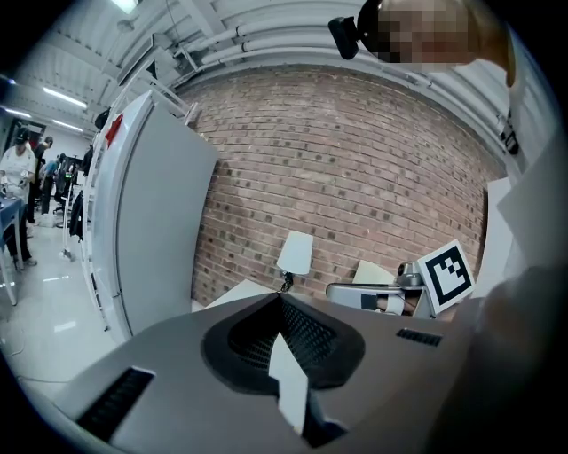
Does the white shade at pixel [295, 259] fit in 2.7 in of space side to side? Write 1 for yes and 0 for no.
0
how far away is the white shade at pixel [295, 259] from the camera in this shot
It's 57.2 cm away.
